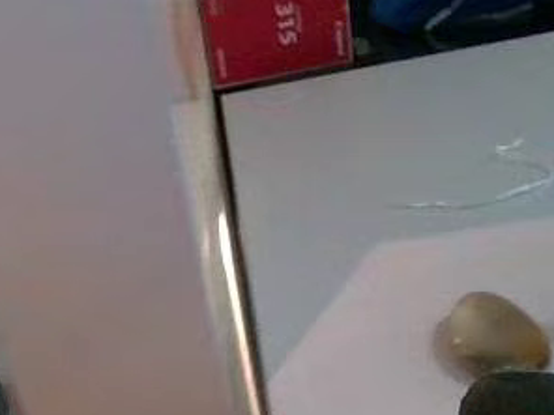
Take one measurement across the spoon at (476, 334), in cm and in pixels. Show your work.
Real size ≈ 4.2 cm
Endpoints: (434, 341), (539, 326)
Size in the image = sqrt((539 - 434)^2 + (341 - 326)^2) = 106 px
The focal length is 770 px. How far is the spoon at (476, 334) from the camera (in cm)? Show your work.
Depth = focal length * real size / size in the image = 770 * 4.2 / 106 = 30.5 cm
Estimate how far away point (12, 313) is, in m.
0.29
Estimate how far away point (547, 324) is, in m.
0.32
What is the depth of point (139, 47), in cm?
23.7
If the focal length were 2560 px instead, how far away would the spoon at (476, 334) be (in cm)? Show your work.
Depth = focal length * real size / size in the image = 2560 * 4.2 / 106 = 101.4 cm
